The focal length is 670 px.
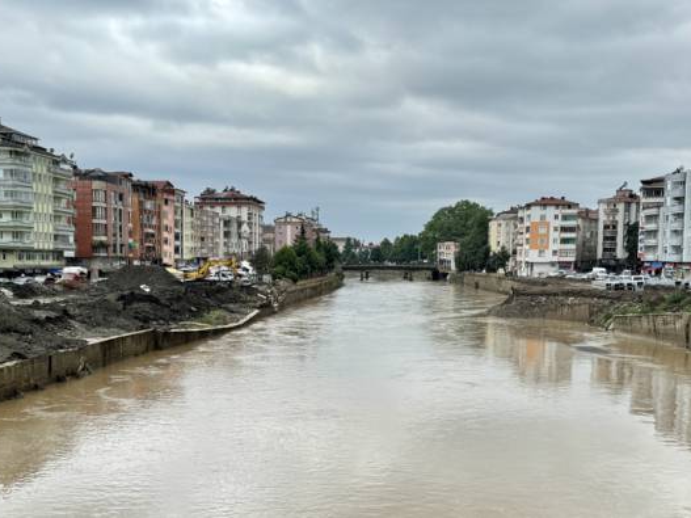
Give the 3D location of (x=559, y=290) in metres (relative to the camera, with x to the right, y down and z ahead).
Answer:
(19.85, 2.92, 61.52)

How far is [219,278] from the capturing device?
78.2 m

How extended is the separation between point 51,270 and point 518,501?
7053 centimetres

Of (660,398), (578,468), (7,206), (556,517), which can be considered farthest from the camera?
(7,206)

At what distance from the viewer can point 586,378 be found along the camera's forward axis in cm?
2951

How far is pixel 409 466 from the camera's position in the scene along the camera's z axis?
54.3 feet

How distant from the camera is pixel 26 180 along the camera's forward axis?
69.9m

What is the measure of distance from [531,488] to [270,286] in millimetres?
64875

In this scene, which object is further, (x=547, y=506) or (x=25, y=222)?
(x=25, y=222)

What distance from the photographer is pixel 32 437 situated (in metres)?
19.2

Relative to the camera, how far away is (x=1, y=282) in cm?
5089

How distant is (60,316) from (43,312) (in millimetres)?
1295

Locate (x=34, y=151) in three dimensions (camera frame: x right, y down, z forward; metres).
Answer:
(-32.11, -11.13, 71.39)

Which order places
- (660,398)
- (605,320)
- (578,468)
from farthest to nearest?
1. (605,320)
2. (660,398)
3. (578,468)

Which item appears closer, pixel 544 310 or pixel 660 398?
pixel 660 398

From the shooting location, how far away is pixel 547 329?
51003 millimetres

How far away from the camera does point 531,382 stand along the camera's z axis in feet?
92.6

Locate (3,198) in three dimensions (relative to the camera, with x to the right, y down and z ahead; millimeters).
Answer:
(-33941, -5992, 68665)

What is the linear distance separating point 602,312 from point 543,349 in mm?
17843

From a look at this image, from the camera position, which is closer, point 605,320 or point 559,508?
point 559,508

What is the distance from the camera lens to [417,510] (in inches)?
541

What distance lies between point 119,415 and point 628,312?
40.6 m

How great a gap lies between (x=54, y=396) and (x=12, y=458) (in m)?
7.07
